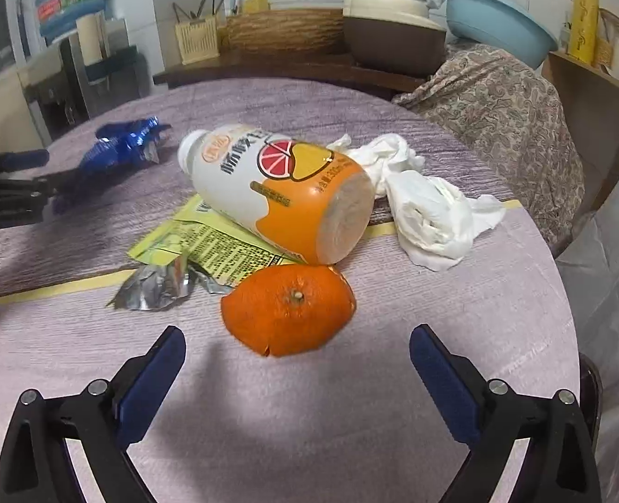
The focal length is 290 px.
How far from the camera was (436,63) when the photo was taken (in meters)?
0.479

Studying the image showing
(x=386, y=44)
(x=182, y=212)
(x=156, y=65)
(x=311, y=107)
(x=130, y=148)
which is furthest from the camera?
(x=156, y=65)

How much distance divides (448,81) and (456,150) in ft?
1.163

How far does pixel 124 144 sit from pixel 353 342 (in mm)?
264

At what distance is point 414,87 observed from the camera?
1.703 feet

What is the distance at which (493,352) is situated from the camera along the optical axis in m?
0.129

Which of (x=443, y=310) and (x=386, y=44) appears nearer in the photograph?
(x=443, y=310)

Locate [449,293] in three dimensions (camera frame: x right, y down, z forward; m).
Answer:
(0.085, 0.026, 0.156)

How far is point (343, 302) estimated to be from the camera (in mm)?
135

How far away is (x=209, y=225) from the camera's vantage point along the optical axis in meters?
0.183

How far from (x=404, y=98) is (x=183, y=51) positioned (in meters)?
0.728

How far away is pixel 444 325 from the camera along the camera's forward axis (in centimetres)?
14.3

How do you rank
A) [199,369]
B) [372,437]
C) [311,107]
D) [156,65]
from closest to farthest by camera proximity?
[372,437], [199,369], [311,107], [156,65]

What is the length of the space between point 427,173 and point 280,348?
20.1 centimetres

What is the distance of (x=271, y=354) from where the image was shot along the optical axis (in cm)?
12.9

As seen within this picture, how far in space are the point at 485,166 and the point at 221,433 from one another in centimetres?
31.9

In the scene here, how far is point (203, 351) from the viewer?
13.4cm

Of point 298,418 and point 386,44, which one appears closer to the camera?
point 298,418

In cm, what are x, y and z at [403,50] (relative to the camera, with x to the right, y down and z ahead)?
(20.2, -41.9, 46.4)

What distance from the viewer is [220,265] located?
163 millimetres

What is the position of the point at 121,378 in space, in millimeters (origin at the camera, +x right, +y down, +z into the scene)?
(-58, 40, 67)

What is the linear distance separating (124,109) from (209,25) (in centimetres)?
53.5

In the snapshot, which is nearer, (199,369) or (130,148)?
(199,369)
